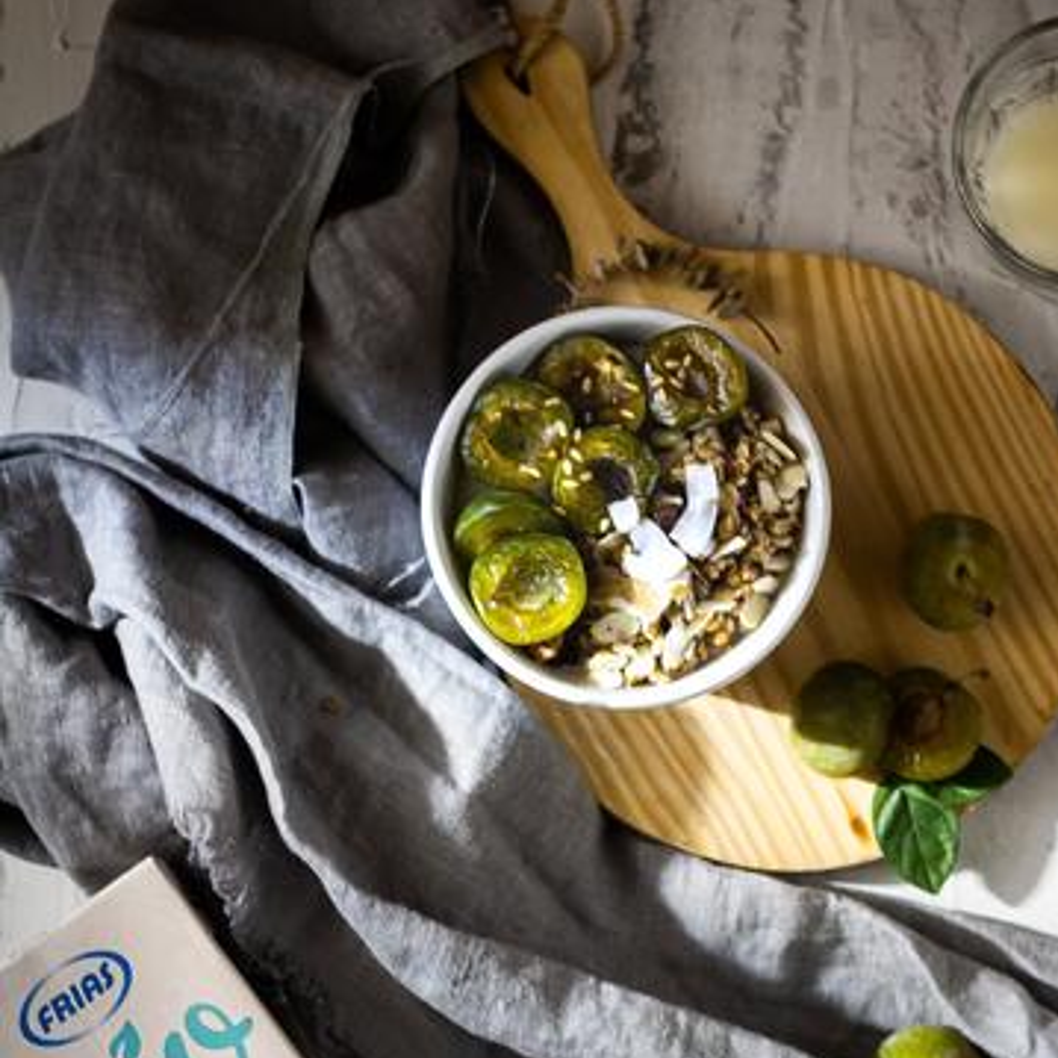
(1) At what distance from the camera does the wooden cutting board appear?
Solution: Approx. 974 mm.
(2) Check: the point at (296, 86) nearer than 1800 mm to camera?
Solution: Yes.
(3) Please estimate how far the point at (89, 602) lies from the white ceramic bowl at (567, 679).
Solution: Approx. 158 mm.
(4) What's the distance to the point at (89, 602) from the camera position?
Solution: Approx. 967 mm.
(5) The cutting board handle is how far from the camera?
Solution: Approx. 987 mm.
